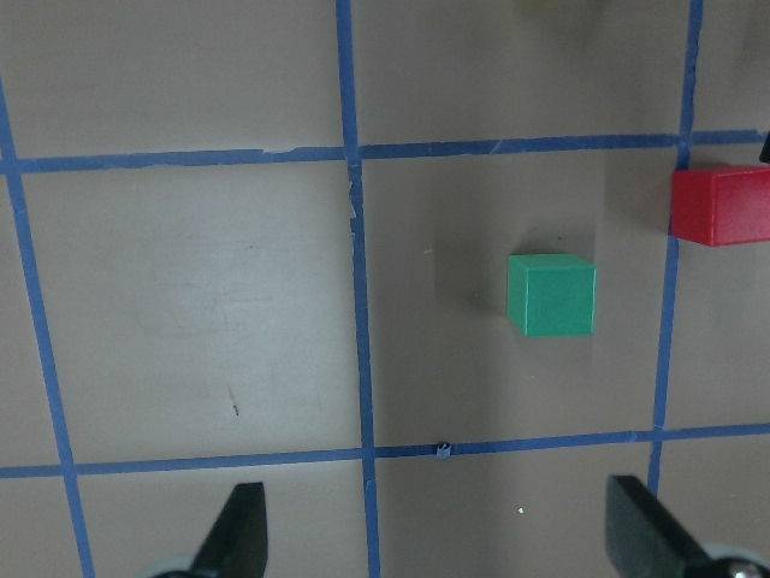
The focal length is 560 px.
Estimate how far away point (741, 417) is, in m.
0.47
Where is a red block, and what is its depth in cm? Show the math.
Position in the image: (720, 204)
Edge pixels: (720, 167), (720, 245)
Span in pixels = 245 - 167 = 78 px
Actual span: about 5.1 cm
Distance = focal length * actual span / span in pixels = 560 * 5.1 / 78 = 36.6 cm
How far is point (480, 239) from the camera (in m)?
0.42
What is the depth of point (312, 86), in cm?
38.7
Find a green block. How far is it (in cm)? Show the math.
Position in the image: (551, 288)
Edge pixels: (508, 295), (594, 295)
Span in pixels = 594 - 508 = 86 px
Actual span: about 6.2 cm
Distance = focal length * actual span / span in pixels = 560 * 6.2 / 86 = 40.4 cm
